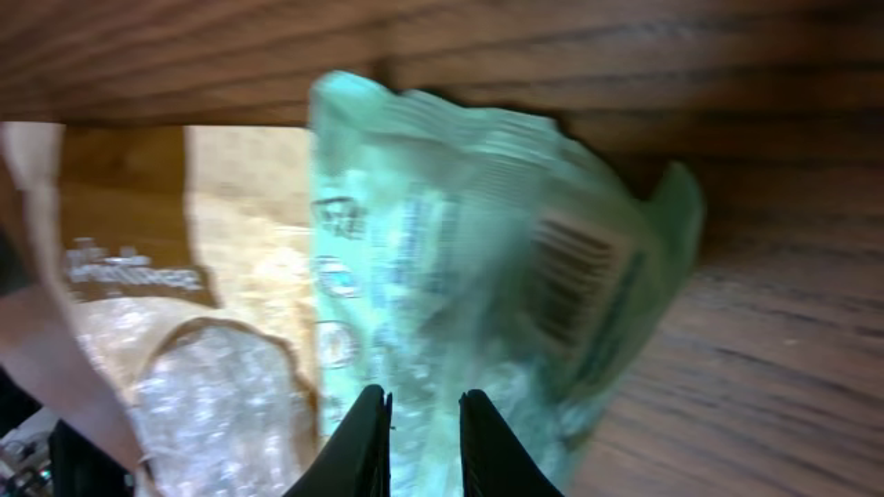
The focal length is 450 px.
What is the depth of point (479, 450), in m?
0.067
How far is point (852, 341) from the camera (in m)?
0.079
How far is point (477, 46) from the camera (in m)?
0.088
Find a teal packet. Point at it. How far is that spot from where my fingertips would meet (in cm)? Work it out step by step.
Where the fingertips would meet: at (436, 410), depth ≈ 9.5 cm
Teal packet: at (502, 271), depth ≈ 9.3 cm
Ahead = object depth - fingertip depth = 9.3 - 9.5 = -0.2 cm
Right of the fingertips ≈ 1.3 cm
Down from the fingertips ≈ -3.0 cm
Straight-line distance = sqrt(ahead^2 + right^2 + down^2) = sqrt((-0.2)^2 + 1.3^2 + (-3.0)^2) = 3.3 cm
